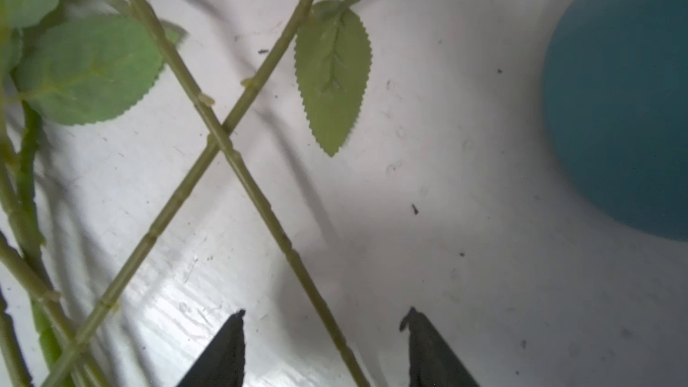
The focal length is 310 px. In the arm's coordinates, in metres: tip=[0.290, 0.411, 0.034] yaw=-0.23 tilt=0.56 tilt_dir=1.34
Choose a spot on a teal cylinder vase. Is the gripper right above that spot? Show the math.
Teal cylinder vase: pixel (655, 79)
Going straight down, the gripper lands at: (325, 302)
Offset right in the image ≈ 0.084 m
Offset up in the image ≈ 0.066 m
Image right, in the arm's axes = (cos(yaw), sin(yaw)) = (cos(-0.23), sin(-0.23)) = (0.974, -0.228)
Image up, in the arm's axes = (-sin(yaw), cos(yaw)) = (0.228, 0.974)
Move = offset right · image right + offset up · image up = 0.084 · (0.974, -0.228) + 0.066 · (0.228, 0.974) = (0.097, 0.045) m
Goal = tip + move = (0.290, 0.411) + (0.097, 0.045) = (0.387, 0.456) m
Distance to move = √(0.097² + 0.045²) = 0.107 m
Lined up (within 0.02 m)? 0.107 ≥ 0.02, so no
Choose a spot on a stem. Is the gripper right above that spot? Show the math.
Stem: pixel (12, 353)
Going straight down, the gripper lands at: (325, 302)
Offset right in the image ≈ -0.098 m
Offset up in the image ≈ -0.007 m
Image right, in the arm's axes = (cos(yaw), sin(yaw)) = (cos(-0.23), sin(-0.23)) = (0.974, -0.228)
Image up, in the arm's axes = (-sin(yaw), cos(yaw)) = (0.228, 0.974)
Move = offset right · image right + offset up · image up = -0.098 · (0.974, -0.228) + (-0.007) · (0.228, 0.974) = (-0.097, 0.016) m
Goal = tip + move = (0.290, 0.411) + (-0.097, 0.016) = (0.193, 0.427) m
Distance to move = √((-0.097)² + 0.016²) = 0.098 m
Lined up (within 0.02 m)? 0.098 ≥ 0.02, so no
